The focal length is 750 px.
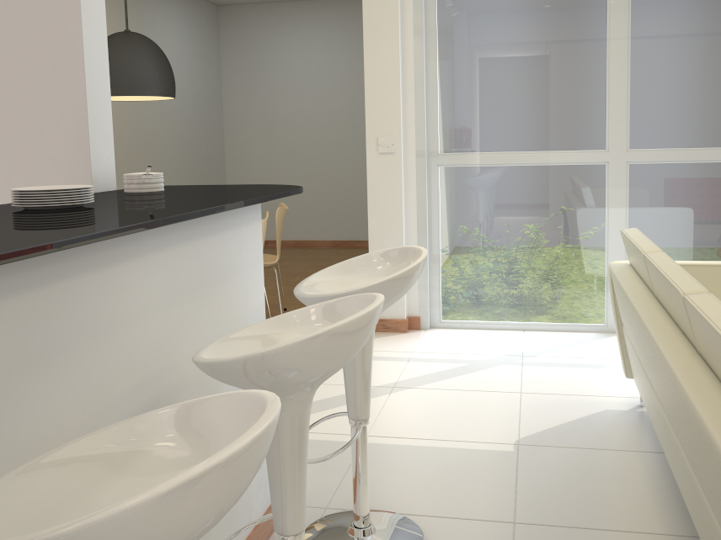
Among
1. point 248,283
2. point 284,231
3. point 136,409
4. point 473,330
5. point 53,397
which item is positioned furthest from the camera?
point 284,231

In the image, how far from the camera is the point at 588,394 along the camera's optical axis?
157 inches

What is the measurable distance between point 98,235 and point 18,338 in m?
0.23

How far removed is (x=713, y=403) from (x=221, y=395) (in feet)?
3.88

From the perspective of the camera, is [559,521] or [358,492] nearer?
[358,492]

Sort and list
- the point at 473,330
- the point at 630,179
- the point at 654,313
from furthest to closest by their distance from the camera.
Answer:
1. the point at 473,330
2. the point at 630,179
3. the point at 654,313

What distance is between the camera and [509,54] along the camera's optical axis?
16.5 ft

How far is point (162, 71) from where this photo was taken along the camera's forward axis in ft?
16.2

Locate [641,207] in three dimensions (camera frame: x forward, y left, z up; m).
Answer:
(5.03, -1.92, 0.43)

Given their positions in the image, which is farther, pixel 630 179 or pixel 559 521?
pixel 630 179

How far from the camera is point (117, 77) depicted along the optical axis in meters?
4.78

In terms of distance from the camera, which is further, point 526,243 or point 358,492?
point 526,243

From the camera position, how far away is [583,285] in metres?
5.21

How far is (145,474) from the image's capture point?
1.13 metres

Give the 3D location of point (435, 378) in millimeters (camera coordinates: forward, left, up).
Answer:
(4340, -431, -627)

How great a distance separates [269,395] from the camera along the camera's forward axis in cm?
110

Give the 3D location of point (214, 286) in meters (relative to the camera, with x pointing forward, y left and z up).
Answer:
(2.20, 0.43, -0.05)

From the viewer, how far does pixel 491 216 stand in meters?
5.27

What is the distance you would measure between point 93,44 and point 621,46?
3.56 metres

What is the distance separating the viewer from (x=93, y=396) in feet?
5.31

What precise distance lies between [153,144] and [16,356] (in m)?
7.05

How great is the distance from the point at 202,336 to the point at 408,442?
1.59 m

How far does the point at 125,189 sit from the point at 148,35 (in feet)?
19.2
